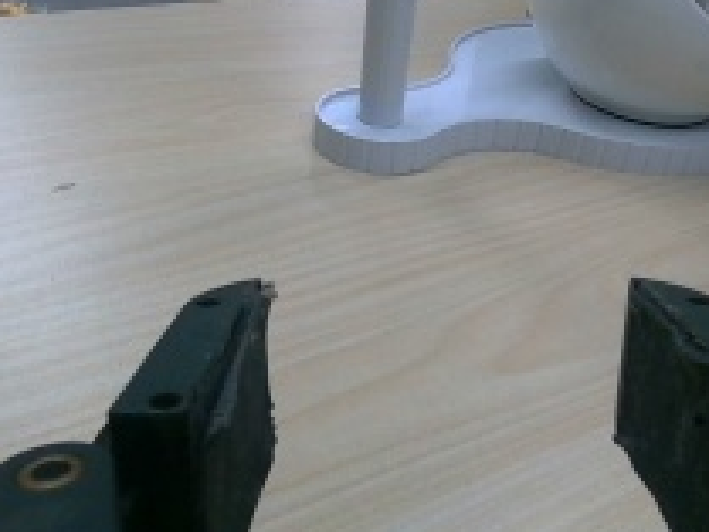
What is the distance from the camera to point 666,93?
32.5 centimetres

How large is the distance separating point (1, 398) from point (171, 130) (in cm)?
16.5

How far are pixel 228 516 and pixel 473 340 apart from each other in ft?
0.535

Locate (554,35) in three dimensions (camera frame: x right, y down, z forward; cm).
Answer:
(9.3, -10.7, 34.1)

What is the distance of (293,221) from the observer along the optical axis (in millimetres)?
280

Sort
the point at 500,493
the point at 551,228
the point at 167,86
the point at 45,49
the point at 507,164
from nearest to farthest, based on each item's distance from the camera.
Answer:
the point at 500,493
the point at 551,228
the point at 507,164
the point at 167,86
the point at 45,49

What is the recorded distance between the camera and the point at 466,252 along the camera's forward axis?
27.4 cm

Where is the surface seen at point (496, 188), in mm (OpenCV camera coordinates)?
(62, -33, 316)

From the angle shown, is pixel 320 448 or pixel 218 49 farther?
pixel 218 49

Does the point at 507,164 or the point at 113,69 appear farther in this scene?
the point at 113,69

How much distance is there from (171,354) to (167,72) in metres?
0.331

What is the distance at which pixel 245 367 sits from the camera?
0.087m

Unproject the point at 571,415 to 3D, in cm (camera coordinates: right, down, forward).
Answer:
(6.3, 4.4, 21.1)

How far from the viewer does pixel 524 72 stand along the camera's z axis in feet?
1.285

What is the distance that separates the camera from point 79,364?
21.0 centimetres

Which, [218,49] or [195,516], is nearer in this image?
[195,516]

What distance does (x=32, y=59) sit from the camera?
381mm

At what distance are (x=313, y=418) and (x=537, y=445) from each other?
62 mm

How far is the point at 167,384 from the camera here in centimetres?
7.5

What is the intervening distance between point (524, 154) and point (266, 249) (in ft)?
0.475

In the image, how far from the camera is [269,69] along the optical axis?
400 millimetres

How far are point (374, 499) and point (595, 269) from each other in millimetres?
137

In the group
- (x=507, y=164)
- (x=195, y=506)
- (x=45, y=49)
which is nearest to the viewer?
(x=195, y=506)
